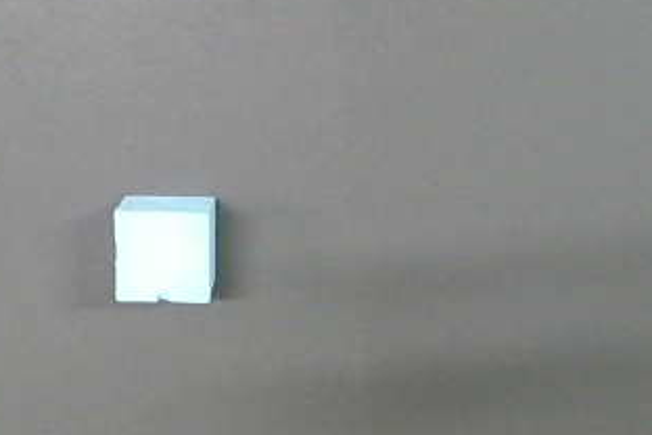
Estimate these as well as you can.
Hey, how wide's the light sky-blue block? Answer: About 0.062 m.
